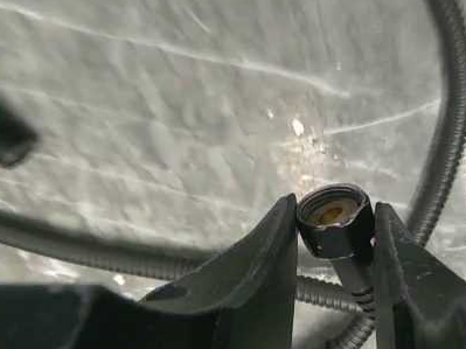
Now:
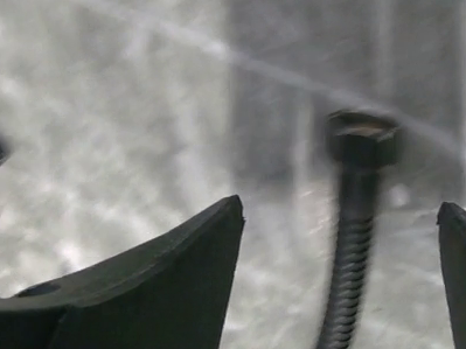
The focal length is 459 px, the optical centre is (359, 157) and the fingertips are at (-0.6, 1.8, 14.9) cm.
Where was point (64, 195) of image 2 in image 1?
[78, 169]
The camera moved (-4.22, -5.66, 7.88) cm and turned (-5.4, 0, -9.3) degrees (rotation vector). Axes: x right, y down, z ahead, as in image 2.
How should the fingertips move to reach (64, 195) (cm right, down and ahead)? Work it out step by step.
Match in image 1: (78, 169)
Lens distortion: small
Corrected for the turn = (78, 169) rotated by (5.4, 0, 9.3) degrees = (81, 80)
Shift in y = 80 - 195 = -115 px
Pixels from centre = 80 - 157 = -77 px
Depth = (focal length * move down - pixels from centre * move ahead) / shift = (459 * (-5.66) - (-77) * 7.88) / (-115) = (-2597.94 - (-606.76)) / (-115) = -1991.18 / (-115) = 17.3 cm
Right of the camera: about -11.3 cm
Down from the camera: about 1.5 cm
Offset = (right, down, depth) - fingertips = (-11.3, 1.5, 17.3) - (-0.6, 1.8, 14.9) = (-10.7, -0.3, 2.4) cm
Between the fingers? no
